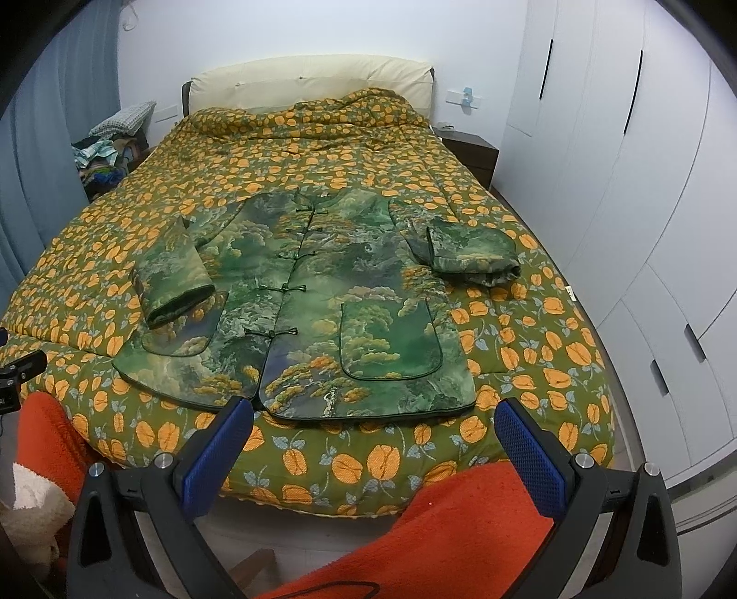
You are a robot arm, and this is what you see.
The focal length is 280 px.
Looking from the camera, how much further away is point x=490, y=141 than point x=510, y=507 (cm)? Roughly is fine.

162 cm behind.

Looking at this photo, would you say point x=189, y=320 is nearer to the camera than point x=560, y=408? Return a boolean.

False

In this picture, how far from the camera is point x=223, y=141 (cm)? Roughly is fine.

The camera is 119 cm from point x=223, y=141.

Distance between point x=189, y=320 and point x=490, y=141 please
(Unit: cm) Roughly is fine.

Approximately 236 cm.

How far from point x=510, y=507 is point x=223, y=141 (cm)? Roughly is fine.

179 cm

